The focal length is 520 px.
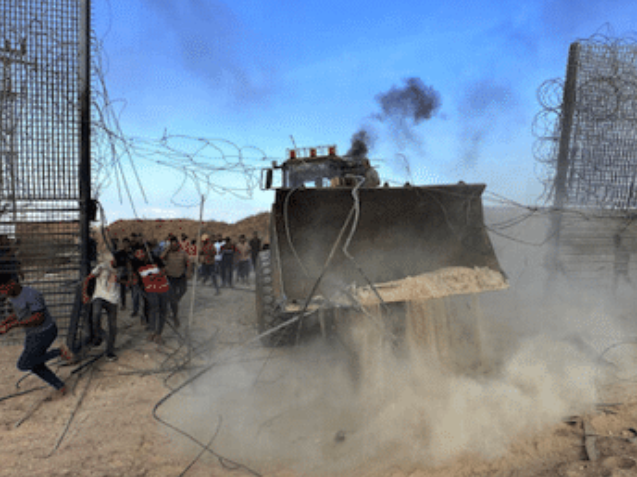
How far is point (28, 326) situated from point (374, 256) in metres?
3.98

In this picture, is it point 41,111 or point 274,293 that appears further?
point 41,111

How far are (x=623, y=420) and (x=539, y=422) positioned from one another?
0.72m

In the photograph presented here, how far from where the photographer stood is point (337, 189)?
21.4 feet

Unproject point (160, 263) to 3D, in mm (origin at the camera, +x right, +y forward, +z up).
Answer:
(-2408, 8186, -380)

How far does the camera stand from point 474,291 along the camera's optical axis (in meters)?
5.64

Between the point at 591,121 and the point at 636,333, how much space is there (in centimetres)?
342

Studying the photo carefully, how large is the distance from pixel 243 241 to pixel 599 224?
10.9 m

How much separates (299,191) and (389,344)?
219 centimetres

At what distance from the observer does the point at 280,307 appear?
5.48m

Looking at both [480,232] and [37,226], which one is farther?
[37,226]

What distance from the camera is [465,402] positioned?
4.85 m

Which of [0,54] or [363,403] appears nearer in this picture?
[363,403]

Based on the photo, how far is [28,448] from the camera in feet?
15.6

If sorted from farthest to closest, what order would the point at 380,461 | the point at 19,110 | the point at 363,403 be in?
the point at 19,110 > the point at 363,403 > the point at 380,461

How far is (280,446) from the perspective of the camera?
484cm

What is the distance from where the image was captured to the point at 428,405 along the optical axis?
4.89 meters

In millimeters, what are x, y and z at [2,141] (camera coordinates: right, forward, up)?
(-4363, 7514, 1362)

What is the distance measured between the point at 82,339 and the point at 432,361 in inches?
189

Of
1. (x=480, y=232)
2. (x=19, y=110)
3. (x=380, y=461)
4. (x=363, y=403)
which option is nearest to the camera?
(x=380, y=461)

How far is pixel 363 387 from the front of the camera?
217 inches

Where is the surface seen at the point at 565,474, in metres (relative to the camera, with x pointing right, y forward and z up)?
(1.75, 3.54, -1.66)

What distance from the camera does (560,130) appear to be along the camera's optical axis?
8.17 m
